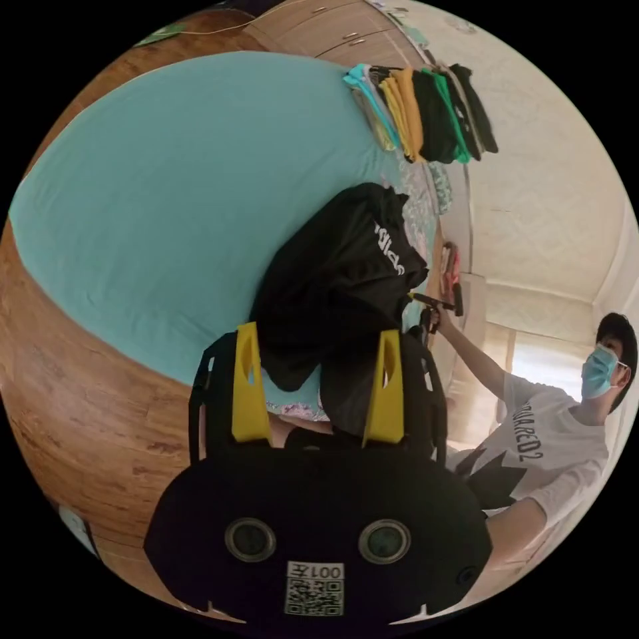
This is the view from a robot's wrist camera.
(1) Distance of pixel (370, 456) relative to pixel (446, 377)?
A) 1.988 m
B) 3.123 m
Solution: A) 1.988 m
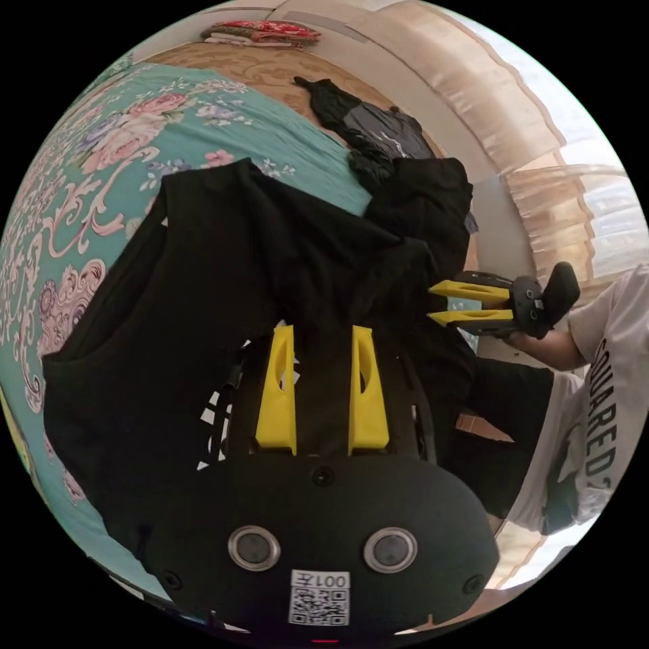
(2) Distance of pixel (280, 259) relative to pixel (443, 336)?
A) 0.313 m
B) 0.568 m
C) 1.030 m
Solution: A) 0.313 m
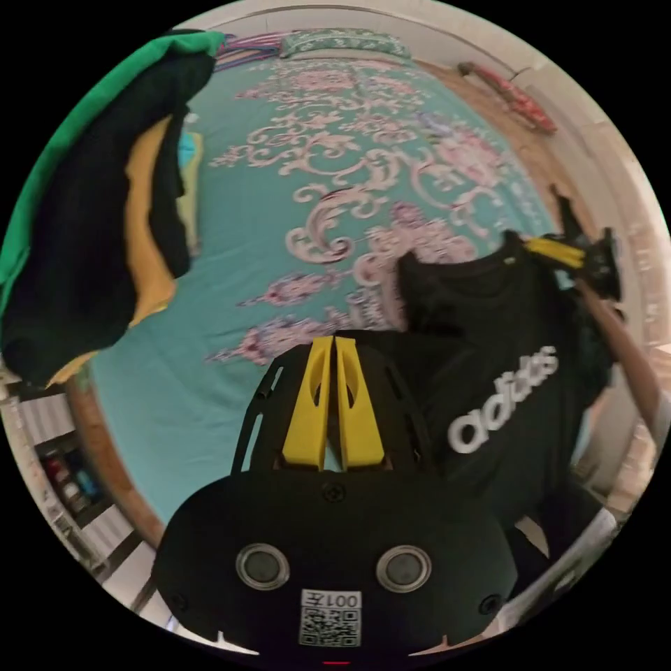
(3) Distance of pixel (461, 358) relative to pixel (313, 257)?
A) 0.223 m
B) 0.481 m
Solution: A) 0.223 m
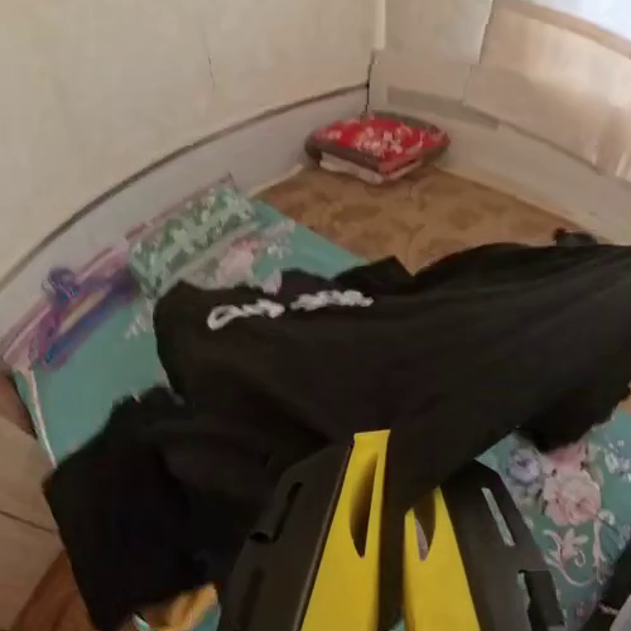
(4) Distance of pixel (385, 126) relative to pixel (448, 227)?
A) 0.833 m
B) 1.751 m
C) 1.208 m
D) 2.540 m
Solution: A) 0.833 m
